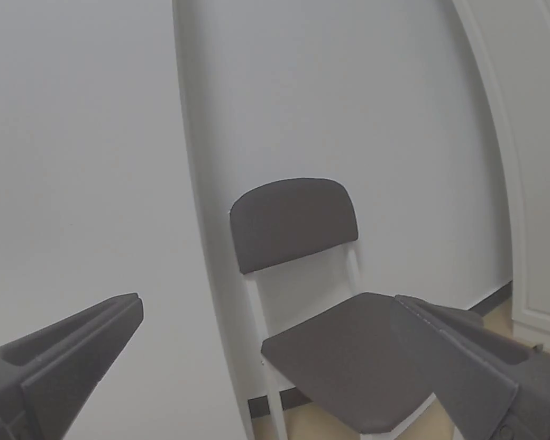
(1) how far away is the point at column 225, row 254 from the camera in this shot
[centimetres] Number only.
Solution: 84
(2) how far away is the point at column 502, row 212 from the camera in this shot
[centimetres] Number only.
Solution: 113
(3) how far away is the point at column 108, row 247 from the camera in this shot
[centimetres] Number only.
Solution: 50
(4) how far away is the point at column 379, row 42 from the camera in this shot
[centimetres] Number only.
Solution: 91
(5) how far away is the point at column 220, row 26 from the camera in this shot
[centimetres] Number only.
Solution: 76
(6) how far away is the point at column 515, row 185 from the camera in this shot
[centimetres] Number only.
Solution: 80
